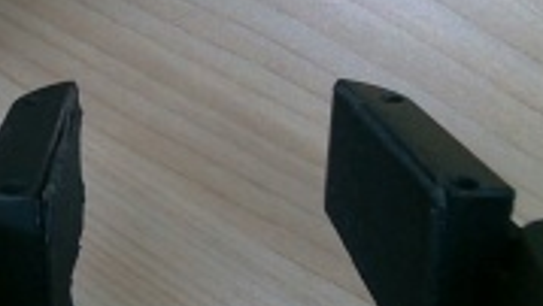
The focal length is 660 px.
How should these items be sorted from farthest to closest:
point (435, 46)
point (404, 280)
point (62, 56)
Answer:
point (435, 46) > point (62, 56) > point (404, 280)

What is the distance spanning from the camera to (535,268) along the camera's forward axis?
0.073 metres

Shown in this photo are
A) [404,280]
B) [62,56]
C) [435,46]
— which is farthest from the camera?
[435,46]

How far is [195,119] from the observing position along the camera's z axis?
0.535ft

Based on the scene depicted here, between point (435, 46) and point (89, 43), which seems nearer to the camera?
point (89, 43)

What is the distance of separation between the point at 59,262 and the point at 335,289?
0.347 ft

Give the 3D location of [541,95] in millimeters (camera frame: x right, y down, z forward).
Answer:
(68, -16, 184)

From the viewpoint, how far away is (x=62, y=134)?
8.6 centimetres

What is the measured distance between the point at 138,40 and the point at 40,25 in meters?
0.024

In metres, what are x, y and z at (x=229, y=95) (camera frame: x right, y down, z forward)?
(-0.011, -0.015, 0.165)

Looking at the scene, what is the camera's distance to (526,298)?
74 millimetres

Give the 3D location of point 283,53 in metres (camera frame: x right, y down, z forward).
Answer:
(0.003, -0.025, 0.168)

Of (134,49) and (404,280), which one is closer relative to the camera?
(404,280)

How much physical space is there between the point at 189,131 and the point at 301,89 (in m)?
0.030

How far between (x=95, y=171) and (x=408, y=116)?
0.089 metres

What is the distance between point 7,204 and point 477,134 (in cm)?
13.7

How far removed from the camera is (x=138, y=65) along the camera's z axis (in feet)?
0.524

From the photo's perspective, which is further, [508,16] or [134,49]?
[508,16]

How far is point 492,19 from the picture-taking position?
180 millimetres

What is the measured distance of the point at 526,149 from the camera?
0.183 meters

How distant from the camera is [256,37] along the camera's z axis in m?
0.166

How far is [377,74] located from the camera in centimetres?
17.4

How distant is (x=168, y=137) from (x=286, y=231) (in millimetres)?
37
